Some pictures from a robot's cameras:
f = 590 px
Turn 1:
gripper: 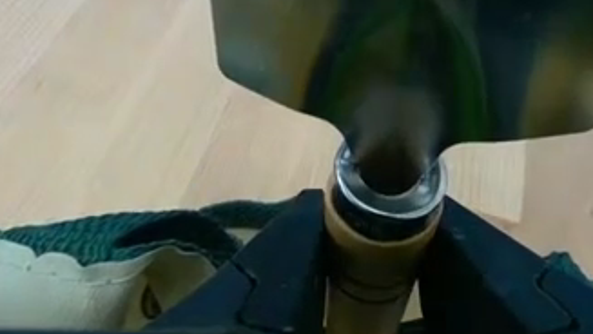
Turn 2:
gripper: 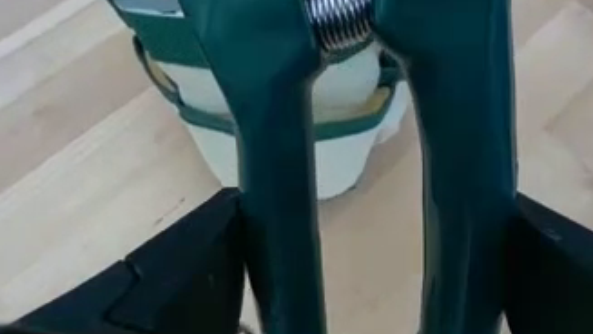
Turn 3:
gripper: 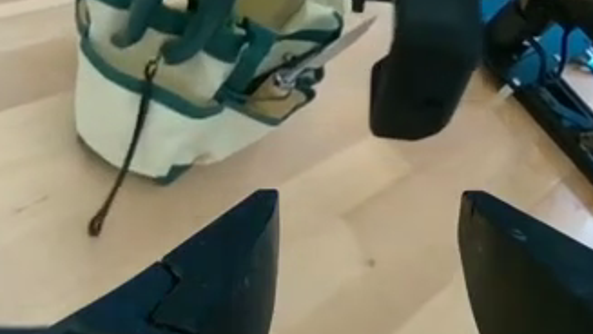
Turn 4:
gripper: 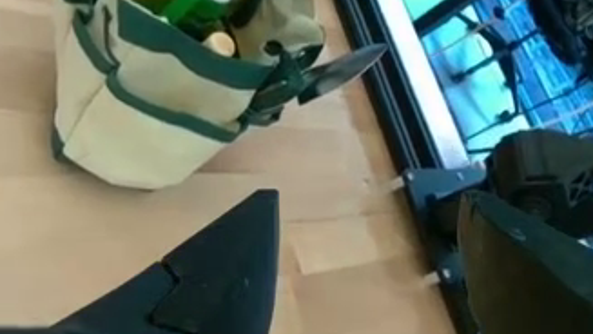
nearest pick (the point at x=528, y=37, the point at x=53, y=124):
point at x=53, y=124
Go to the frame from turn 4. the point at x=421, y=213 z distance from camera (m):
0.63
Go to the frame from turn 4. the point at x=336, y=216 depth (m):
0.56
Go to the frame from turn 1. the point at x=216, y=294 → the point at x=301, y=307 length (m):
0.01
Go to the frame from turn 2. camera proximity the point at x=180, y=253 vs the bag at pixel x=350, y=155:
point at x=180, y=253
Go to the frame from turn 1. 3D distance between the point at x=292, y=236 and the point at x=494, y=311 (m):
0.03
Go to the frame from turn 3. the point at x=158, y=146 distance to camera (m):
0.39
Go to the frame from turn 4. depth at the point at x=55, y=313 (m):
0.36
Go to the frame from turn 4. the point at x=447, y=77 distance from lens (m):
2.74
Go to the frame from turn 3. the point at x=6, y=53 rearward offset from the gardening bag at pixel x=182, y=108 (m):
0.08
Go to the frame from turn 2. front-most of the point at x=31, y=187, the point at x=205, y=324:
point at x=205, y=324
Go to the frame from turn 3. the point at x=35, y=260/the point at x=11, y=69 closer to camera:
point at x=35, y=260
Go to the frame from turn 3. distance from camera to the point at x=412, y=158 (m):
0.55
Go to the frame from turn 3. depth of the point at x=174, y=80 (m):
0.34
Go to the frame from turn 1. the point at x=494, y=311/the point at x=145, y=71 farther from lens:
point at x=145, y=71
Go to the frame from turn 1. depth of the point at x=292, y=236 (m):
0.08
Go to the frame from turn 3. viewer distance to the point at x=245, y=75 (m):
0.34
